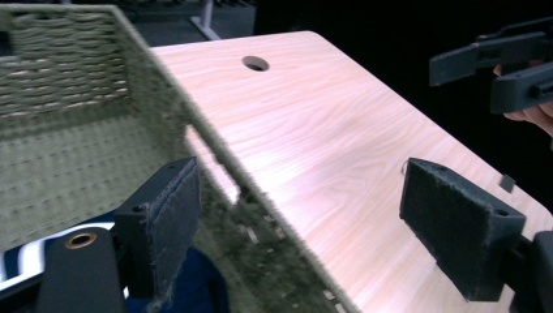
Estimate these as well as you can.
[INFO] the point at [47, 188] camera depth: 9.9in
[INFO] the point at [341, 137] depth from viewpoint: 17.2in
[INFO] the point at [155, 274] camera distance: 2.6in
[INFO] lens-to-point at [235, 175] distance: 7.5in
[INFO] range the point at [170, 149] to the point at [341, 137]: 10.1in
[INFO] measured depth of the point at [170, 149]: 11.3in
